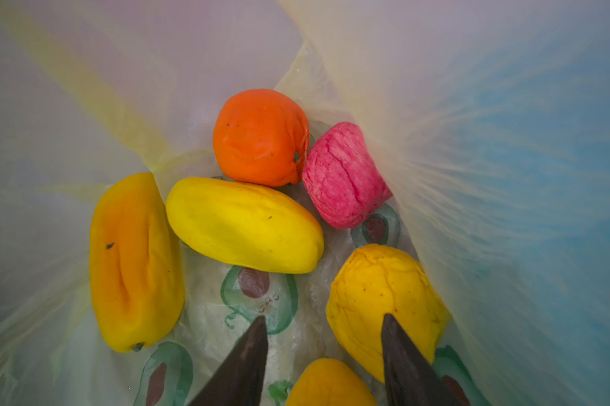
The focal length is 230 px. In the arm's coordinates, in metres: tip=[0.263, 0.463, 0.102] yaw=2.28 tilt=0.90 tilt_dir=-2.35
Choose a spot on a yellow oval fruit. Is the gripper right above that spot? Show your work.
Yellow oval fruit: pixel (379, 294)
Spot straight below the gripper: (327, 321)
Gap right in the picture ≈ 0.030 m
Gap up in the picture ≈ 0.013 m
Picture right, in the arm's axes = (cos(yaw), sin(yaw)) = (cos(2.28), sin(2.28)) = (-0.651, 0.759)
Picture up, in the arm's axes = (-sin(yaw), cos(yaw)) = (-0.759, -0.651)
Move = gap right × picture right + gap up × picture up = 0.030 × (-0.651, 0.759) + 0.013 × (-0.759, -0.651) = (-0.029, 0.014) m
New position = tip + move = (0.263, 0.463) + (-0.029, 0.014) = (0.234, 0.477) m
Distance to move = √((-0.029)² + 0.014²) = 0.032 m
Lined up (within 0.02 m)? 0.032 ≥ 0.02, so no
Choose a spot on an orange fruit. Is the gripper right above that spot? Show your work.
Orange fruit: pixel (258, 137)
Spot straight below the gripper: (327, 321)
Gap right in the picture ≈ -0.045 m
Gap up in the picture ≈ 0.109 m
Picture right, in the arm's axes = (cos(yaw), sin(yaw)) = (cos(2.28), sin(2.28)) = (-0.651, 0.759)
Picture up, in the arm's axes = (-sin(yaw), cos(yaw)) = (-0.759, -0.651)
Move = gap right × picture right + gap up × picture up = -0.045 × (-0.651, 0.759) + 0.109 × (-0.759, -0.651) = (-0.053, -0.105) m
New position = tip + move = (0.263, 0.463) + (-0.053, -0.105) = (0.210, 0.358) m
Distance to move = √((-0.053)² + (-0.105)²) = 0.118 m
Lined up (within 0.02 m)? 0.118 ≥ 0.02, so no
